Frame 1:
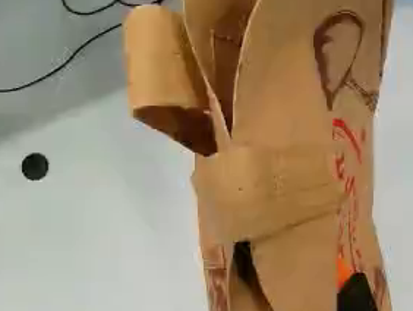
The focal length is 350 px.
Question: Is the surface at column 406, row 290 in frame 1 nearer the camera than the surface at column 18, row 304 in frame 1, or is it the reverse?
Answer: surface at column 406, row 290 in frame 1

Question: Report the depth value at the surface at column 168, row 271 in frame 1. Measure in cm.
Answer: 98.7

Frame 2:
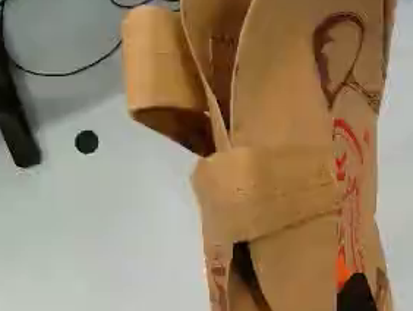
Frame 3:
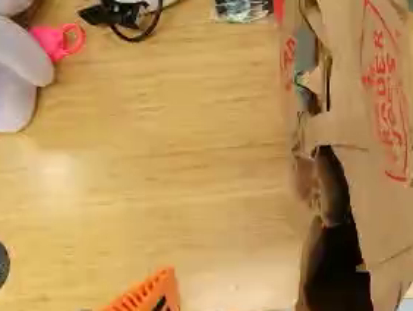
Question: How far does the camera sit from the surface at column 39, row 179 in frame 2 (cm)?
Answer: 133.7

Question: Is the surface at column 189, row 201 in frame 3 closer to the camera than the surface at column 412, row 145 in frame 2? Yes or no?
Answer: yes

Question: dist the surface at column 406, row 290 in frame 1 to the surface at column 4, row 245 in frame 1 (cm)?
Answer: 109.3

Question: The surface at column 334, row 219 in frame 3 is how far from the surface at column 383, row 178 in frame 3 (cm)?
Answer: 7.0

